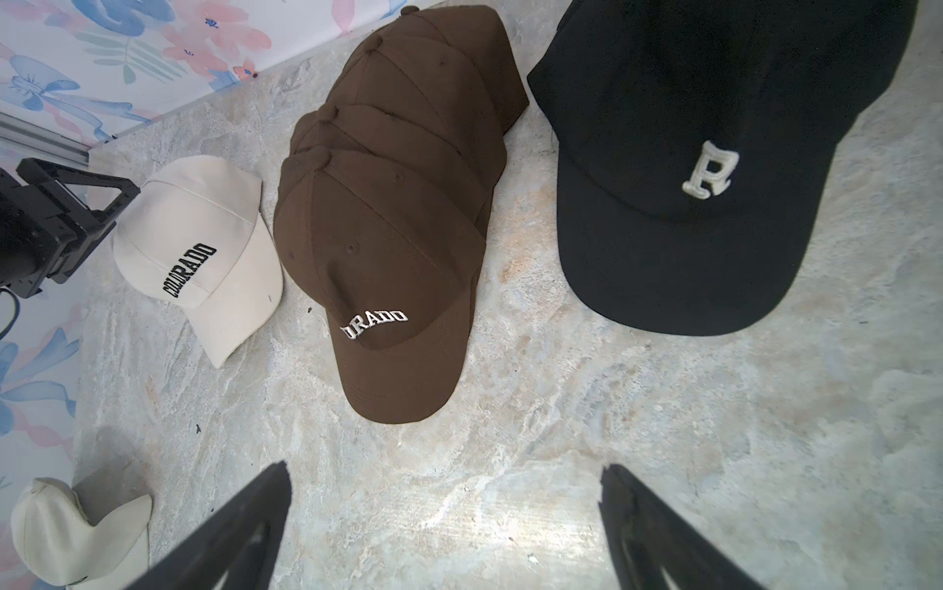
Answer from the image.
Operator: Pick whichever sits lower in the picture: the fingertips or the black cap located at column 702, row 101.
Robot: The fingertips
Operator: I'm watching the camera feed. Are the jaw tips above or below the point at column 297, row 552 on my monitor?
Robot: Above
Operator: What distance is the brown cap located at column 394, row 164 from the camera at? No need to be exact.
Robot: 9 inches
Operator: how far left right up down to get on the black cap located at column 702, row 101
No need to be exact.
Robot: 6 inches to the right and 4 inches up
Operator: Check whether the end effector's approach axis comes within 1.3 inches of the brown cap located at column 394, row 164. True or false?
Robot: False
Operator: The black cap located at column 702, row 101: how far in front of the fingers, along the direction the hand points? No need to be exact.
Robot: 6 inches
